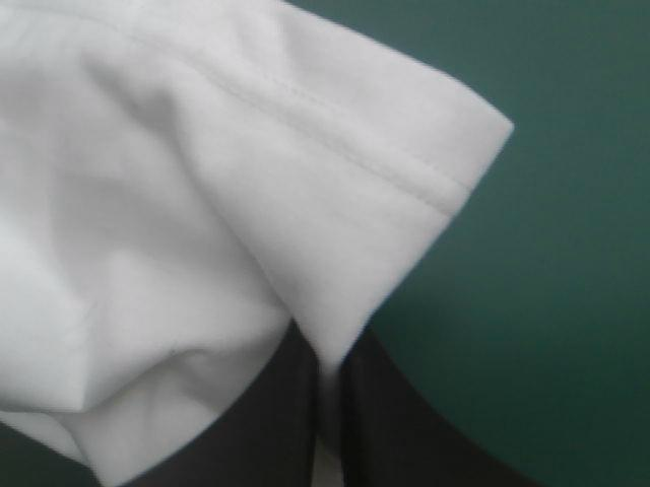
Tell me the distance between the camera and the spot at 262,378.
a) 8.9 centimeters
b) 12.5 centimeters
a)
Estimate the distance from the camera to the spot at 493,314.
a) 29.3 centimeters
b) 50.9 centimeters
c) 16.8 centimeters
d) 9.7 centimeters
c)
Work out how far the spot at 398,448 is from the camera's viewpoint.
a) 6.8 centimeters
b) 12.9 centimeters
a)
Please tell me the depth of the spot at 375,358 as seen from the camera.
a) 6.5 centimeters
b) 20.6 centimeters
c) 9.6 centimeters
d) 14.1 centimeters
c)
